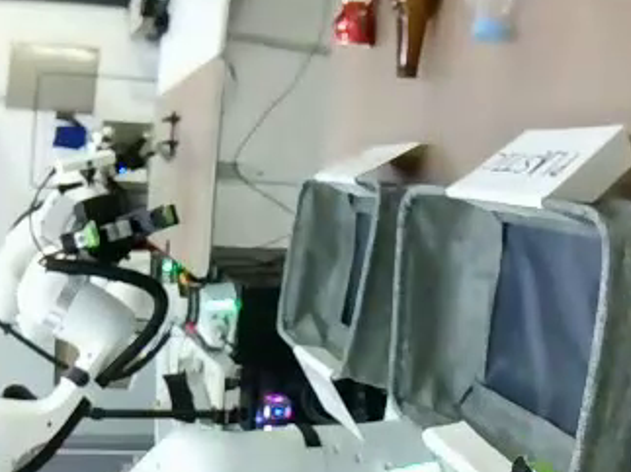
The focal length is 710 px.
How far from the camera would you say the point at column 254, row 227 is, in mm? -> 2658 millimeters
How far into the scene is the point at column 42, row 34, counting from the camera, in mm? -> 5166 millimeters
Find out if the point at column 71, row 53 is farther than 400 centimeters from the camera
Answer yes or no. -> yes
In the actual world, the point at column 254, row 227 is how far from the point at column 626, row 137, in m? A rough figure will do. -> 2.22 meters
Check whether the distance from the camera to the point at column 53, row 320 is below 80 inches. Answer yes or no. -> yes
